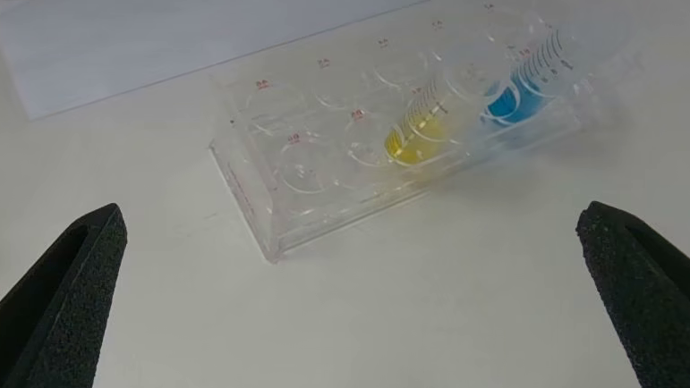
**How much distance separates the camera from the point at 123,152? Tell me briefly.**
Approximately 354 millimeters.

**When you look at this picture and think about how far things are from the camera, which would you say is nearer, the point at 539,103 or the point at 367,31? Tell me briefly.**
The point at 539,103, by the look of it.

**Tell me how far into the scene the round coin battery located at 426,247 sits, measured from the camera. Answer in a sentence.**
I can't tell, because I don't see any round coin battery.

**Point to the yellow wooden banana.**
No yellow wooden banana in view, so I can't say.

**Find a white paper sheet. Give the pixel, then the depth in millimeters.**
208,7, 415 millimeters

